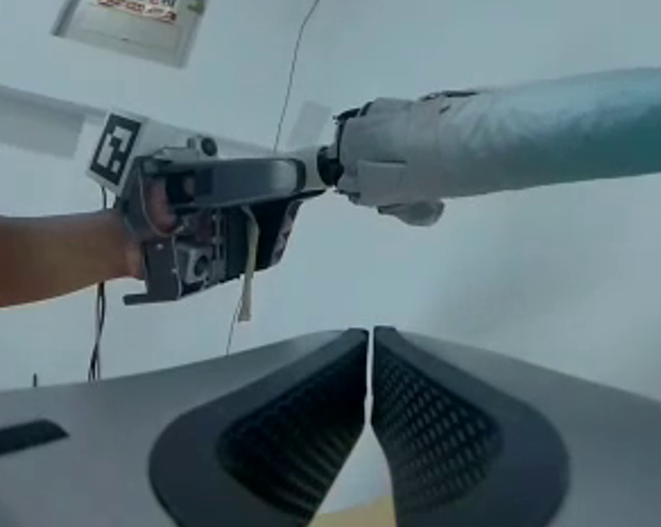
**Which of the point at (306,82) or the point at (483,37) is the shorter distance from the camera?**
point at (483,37)

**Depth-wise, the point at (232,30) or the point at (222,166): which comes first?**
point at (222,166)

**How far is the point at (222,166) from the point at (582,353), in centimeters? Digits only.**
45.7

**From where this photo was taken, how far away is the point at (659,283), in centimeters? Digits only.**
29.6

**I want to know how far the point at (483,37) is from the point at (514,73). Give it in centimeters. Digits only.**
12.9

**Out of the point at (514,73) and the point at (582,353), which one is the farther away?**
point at (514,73)

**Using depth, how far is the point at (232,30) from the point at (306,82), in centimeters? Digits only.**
33.6

